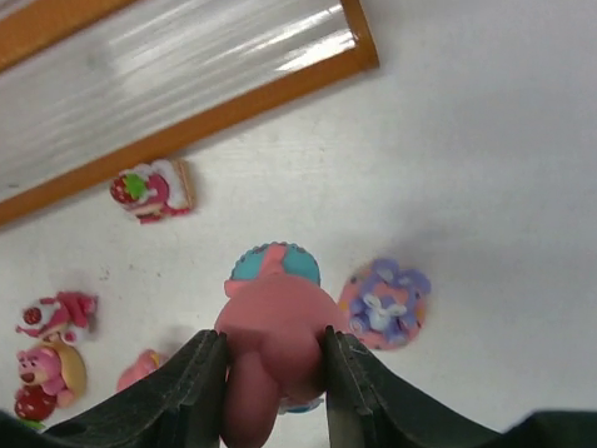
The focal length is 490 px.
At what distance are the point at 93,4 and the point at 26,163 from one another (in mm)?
238

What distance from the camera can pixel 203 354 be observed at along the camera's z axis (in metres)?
0.128

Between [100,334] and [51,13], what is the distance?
27.5 centimetres

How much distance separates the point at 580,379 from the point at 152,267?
33.0cm

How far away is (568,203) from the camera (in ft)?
1.111

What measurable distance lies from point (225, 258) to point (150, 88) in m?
0.144

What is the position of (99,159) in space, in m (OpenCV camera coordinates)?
(-0.154, -0.050, 0.377)

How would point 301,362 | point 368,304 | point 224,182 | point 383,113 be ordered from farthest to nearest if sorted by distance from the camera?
point 224,182, point 383,113, point 368,304, point 301,362

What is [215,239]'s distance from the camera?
38.4 cm

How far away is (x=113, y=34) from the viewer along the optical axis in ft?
1.253

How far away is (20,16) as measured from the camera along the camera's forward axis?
0.224 metres

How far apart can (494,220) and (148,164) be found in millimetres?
250

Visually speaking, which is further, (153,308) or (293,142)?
(153,308)

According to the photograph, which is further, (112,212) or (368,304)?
(112,212)

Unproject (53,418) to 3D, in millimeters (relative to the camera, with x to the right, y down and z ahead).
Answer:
(-36, 29, 69)

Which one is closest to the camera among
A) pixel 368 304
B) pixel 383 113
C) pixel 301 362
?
pixel 301 362

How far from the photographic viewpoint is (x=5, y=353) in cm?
43.0

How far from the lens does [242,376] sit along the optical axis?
15.1 centimetres

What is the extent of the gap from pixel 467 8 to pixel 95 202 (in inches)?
12.30

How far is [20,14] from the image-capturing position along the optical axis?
225 mm

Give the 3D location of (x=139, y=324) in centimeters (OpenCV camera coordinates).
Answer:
(-13.3, 8.4, 40.3)

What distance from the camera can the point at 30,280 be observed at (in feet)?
1.370

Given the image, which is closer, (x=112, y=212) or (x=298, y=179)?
(x=298, y=179)
